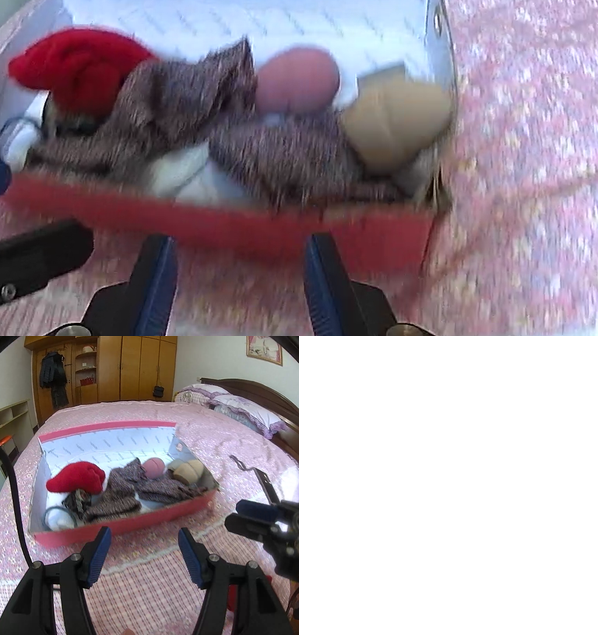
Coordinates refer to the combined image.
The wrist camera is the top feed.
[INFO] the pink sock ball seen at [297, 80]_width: 4.3 centimetres
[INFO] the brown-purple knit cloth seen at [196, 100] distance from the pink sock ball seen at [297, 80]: 5.2 centimetres
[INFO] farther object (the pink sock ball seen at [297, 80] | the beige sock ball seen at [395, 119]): the pink sock ball
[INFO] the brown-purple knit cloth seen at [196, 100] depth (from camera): 24.0 centimetres
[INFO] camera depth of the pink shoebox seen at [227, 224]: 19.0 centimetres
